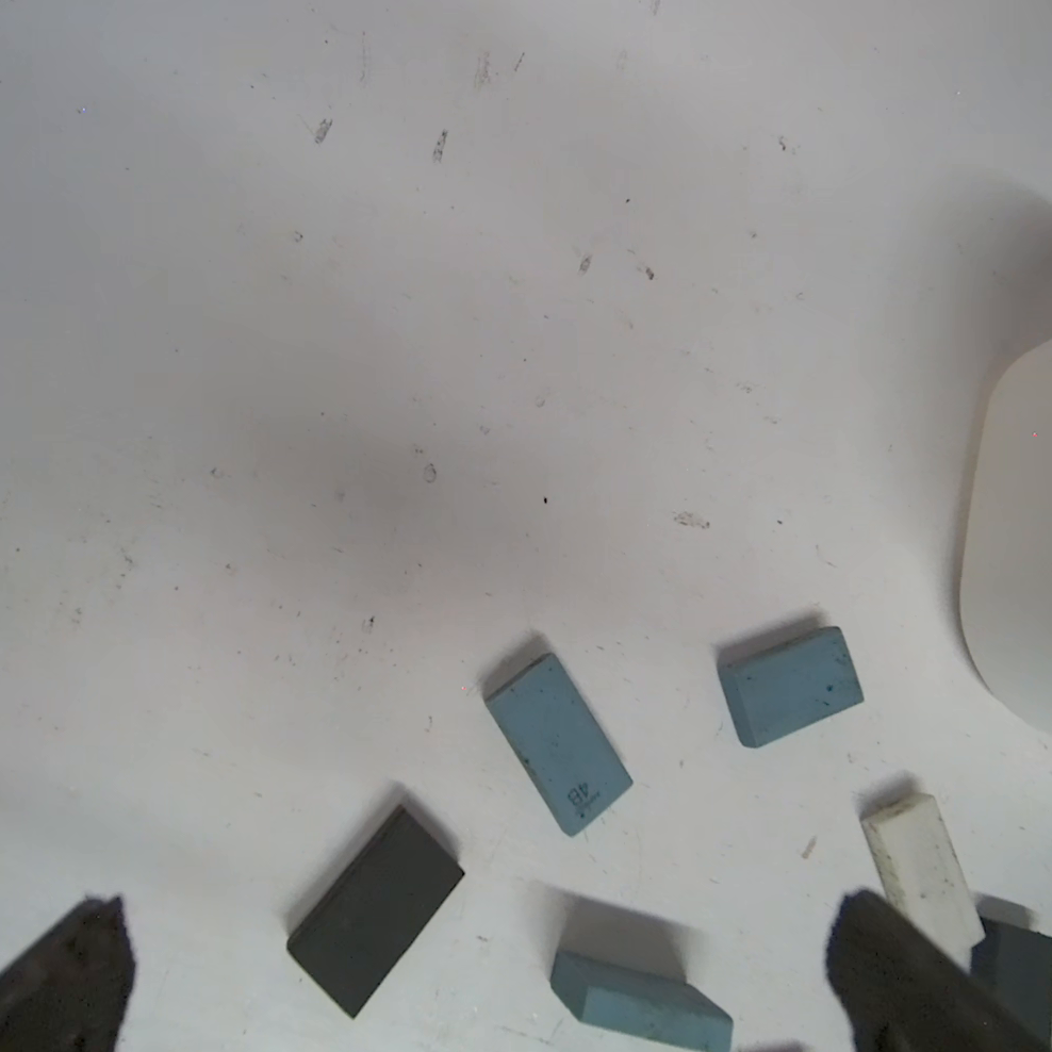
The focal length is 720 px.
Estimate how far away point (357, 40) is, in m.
0.249
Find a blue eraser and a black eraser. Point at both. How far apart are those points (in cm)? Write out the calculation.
Blue eraser: pixel (641, 1001), depth ≈ 19.3 cm
Black eraser: pixel (375, 924), depth ≈ 19.3 cm
Gap across the image ≈ 7.4 cm
Depth gap = 19.3 − 19.3 = 0.0 cm
Distance = √(gap across the image² + depth gap²) = √(7.4² + 0.0²) = 7.4 cm
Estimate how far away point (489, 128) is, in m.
0.256
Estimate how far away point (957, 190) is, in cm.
30.3
